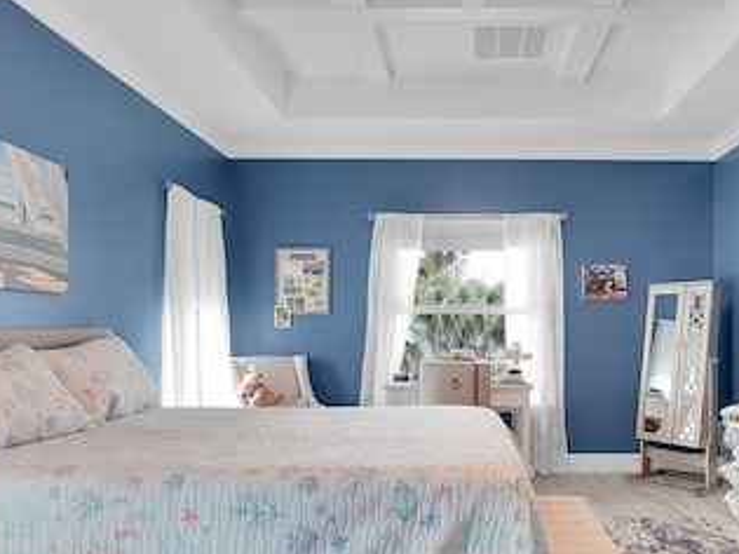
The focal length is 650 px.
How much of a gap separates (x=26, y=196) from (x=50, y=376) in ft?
2.66

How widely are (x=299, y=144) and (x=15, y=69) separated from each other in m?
2.45

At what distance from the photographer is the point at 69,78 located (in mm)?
3293

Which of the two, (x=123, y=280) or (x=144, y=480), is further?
(x=123, y=280)

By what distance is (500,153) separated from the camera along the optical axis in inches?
199

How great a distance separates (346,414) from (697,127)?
330 cm

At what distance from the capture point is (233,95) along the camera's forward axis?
4.23 metres

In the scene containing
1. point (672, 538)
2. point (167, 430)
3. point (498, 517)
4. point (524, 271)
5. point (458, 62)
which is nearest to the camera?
point (498, 517)

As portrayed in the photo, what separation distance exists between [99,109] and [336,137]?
72.7 inches

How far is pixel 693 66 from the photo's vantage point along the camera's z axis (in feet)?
12.0

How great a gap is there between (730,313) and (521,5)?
276 cm

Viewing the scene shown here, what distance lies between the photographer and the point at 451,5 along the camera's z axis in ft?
11.1

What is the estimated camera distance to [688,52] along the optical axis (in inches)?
147

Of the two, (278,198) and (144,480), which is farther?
(278,198)

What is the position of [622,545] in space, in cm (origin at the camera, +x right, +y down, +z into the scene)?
(131, 139, 311)

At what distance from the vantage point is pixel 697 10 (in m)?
3.16

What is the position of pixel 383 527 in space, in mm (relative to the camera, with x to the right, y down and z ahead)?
(45, 665, 1691)

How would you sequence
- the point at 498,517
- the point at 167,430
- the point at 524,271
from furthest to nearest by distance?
the point at 524,271 > the point at 167,430 > the point at 498,517

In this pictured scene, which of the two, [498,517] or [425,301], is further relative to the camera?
[425,301]

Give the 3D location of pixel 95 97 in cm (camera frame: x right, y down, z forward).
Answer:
(-130, -86, 350)

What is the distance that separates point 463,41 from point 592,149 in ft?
5.32

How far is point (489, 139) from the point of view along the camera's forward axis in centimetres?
490

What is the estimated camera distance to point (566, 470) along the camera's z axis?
482cm
